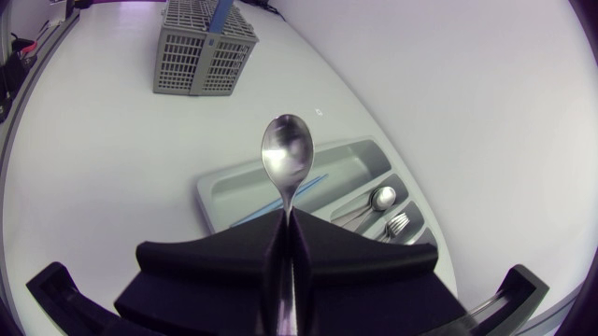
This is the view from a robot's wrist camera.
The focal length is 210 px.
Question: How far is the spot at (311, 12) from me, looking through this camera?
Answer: approx. 78.6 centimetres

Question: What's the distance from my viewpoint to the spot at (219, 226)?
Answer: approx. 19.1 centimetres

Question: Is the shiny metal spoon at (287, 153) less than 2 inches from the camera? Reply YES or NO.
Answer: NO

